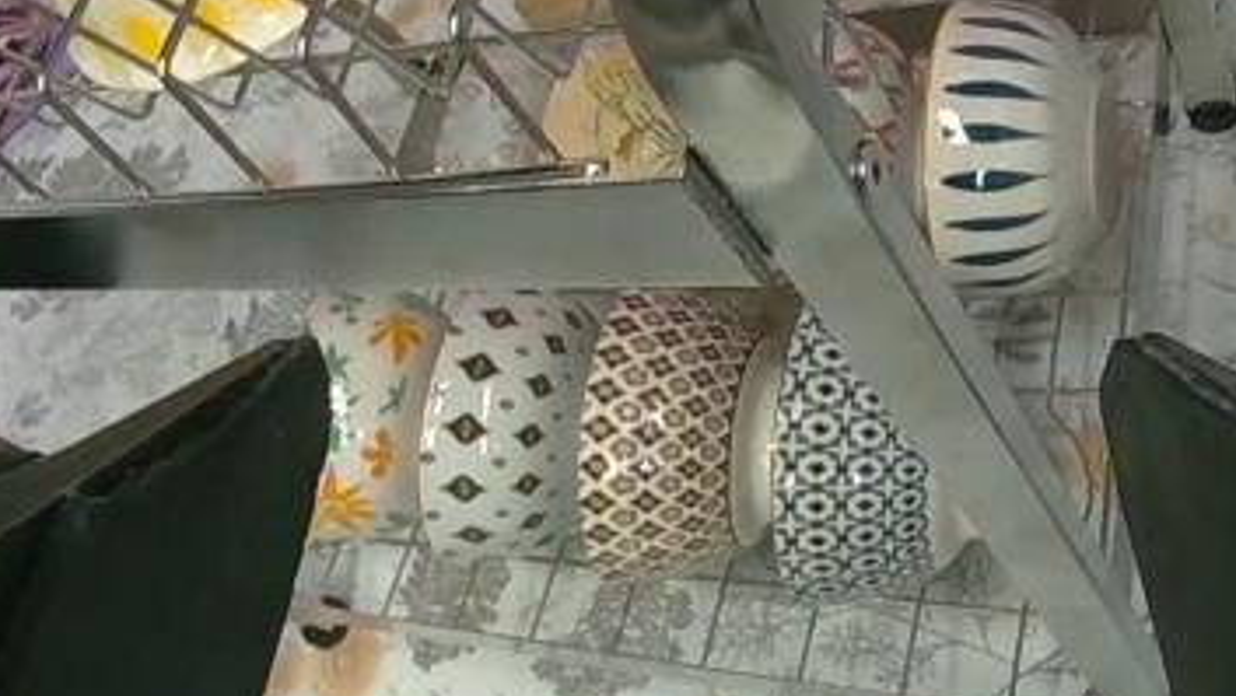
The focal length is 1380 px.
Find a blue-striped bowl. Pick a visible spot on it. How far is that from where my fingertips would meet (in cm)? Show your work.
Where the fingertips would meet: at (716, 372), depth ≈ 14.9 cm
Blue-striped bowl: at (1010, 169), depth ≈ 45.5 cm
Ahead = object depth - fingertip depth = 45.5 - 14.9 = 30.6 cm
Right of the fingertips ≈ 9.6 cm
Down from the fingertips ≈ -2.9 cm
Distance = sqrt(ahead^2 + right^2 + down^2) = sqrt(30.6^2 + 9.6^2 + (-2.9)^2) = 32.2 cm
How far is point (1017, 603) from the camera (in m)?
0.504
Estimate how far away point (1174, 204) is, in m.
0.562
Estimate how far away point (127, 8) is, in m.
0.290
